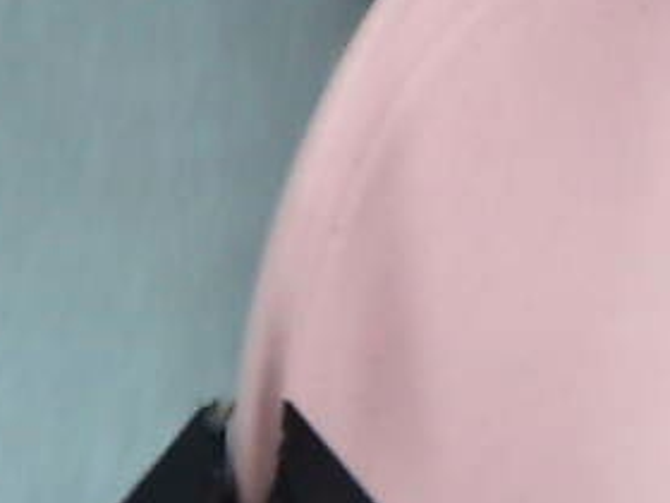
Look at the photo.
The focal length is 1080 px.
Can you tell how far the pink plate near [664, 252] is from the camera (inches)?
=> Somewhere near 7.4 inches.
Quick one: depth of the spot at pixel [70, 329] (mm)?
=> That's 393 millimetres.
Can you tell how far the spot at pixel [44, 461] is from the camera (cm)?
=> I'd estimate 39.4 centimetres.
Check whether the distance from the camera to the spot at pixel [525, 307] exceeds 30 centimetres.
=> no
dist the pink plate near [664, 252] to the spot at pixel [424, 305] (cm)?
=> Just about 4.9 centimetres.
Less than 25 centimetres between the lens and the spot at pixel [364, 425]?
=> yes
